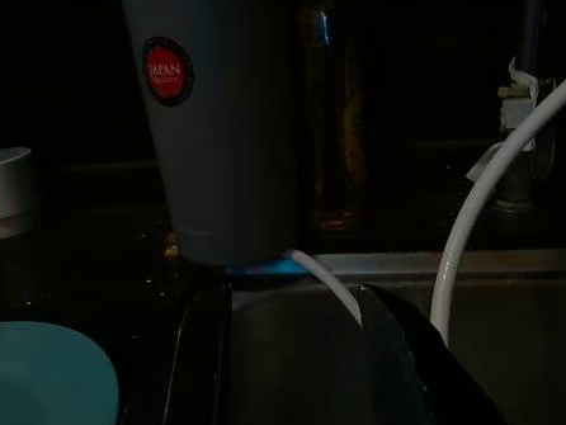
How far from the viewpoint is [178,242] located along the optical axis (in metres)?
0.442

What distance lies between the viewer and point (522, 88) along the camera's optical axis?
42.7 centimetres

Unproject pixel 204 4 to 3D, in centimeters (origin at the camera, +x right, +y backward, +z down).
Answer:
(-5.2, -34.2, -13.9)

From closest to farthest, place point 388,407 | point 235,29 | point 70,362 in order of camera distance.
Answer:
1. point 388,407
2. point 70,362
3. point 235,29

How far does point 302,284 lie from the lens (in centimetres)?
44.3

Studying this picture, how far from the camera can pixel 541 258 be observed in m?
0.429

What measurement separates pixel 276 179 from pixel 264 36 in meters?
0.108

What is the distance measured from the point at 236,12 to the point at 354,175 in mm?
180

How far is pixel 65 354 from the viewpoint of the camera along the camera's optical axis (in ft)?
0.985

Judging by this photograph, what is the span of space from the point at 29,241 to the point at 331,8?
371mm

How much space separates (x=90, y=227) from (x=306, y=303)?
253mm

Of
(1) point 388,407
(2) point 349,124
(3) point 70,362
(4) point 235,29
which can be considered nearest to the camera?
(1) point 388,407

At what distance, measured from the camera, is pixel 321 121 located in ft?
1.398

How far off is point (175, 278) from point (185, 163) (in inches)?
3.77

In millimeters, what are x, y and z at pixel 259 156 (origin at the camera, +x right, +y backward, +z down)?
(-19, -392, -42)

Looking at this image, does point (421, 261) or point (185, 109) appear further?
point (421, 261)

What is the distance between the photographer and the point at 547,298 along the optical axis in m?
0.423

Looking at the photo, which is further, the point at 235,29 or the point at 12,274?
the point at 12,274

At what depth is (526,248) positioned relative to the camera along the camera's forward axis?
0.435 m

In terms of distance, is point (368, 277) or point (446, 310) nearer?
point (446, 310)

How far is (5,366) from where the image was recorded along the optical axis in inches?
12.13

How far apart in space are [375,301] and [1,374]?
0.957 ft

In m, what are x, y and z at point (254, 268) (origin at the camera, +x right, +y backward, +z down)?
(-0.025, -0.440, 0.048)
